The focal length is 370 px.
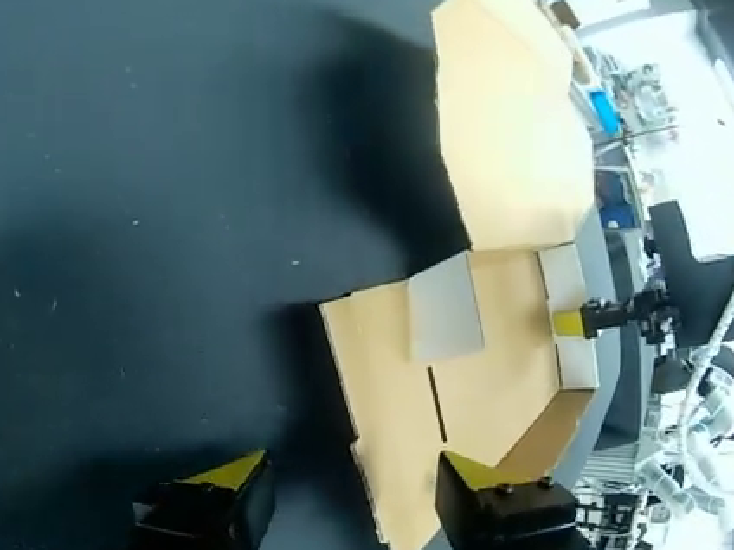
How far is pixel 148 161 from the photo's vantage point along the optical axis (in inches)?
4.29

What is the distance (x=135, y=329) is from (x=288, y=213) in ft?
0.245

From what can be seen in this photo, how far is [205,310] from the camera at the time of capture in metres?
0.114

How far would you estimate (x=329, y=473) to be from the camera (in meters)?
0.131

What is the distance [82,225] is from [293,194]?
8.5 centimetres

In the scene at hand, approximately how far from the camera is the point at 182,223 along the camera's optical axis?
0.377 ft

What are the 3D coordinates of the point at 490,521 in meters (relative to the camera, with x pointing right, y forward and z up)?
(0.028, 0.063, -0.053)

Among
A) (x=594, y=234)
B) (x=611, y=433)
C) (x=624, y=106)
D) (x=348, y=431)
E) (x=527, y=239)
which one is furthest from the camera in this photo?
(x=624, y=106)

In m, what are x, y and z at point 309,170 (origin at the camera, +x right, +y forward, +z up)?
(-0.025, 0.156, 0.047)

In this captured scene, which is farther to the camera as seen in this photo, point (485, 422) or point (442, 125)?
point (485, 422)

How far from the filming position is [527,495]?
2.72 inches

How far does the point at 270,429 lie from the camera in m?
0.120

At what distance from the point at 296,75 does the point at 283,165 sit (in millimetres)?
58

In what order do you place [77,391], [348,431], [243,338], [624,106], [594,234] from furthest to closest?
[624,106]
[594,234]
[348,431]
[243,338]
[77,391]

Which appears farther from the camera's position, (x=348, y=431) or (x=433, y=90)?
(x=433, y=90)

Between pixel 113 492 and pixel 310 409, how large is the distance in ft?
0.265

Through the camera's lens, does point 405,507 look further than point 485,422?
No

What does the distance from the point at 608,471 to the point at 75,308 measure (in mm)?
2160

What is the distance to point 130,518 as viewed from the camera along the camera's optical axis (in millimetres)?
78

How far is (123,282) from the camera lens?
9.7 centimetres

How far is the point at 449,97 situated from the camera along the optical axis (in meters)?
0.131

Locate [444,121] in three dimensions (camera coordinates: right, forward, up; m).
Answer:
(0.030, 0.131, 0.060)

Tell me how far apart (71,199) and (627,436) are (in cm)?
144.8
